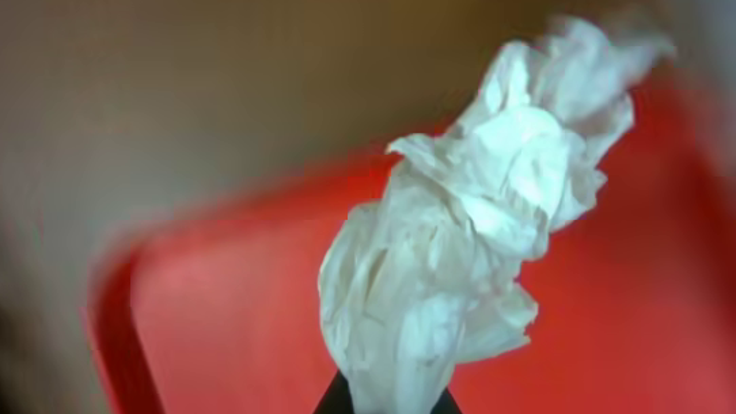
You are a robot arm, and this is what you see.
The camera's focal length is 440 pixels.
estimated depth of the crumpled white napkin at (x=473, y=243) (cm) = 9
sensor-to-red tray at (x=228, y=326) distance (cm) = 21
direct distance the red tray at (x=228, y=326)–the crumpled white napkin at (x=473, y=243) (cm) = 15
dist the surface at (x=79, y=197) to the surface at (x=575, y=296) (cm) = 23
the surface at (x=128, y=107) range from camera (cm) = 20
viewer distance to the surface at (x=348, y=121) (cm) = 19
the surface at (x=79, y=197) depth value (cm) = 21
